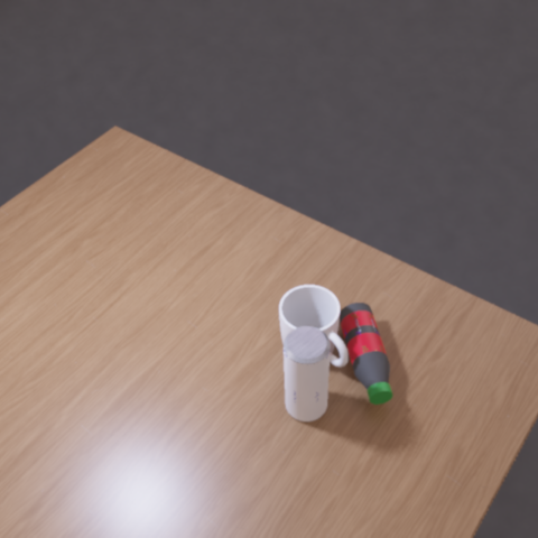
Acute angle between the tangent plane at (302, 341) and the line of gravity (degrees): 90 deg
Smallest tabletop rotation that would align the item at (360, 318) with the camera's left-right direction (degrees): 81 deg
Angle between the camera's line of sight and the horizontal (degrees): 48 deg
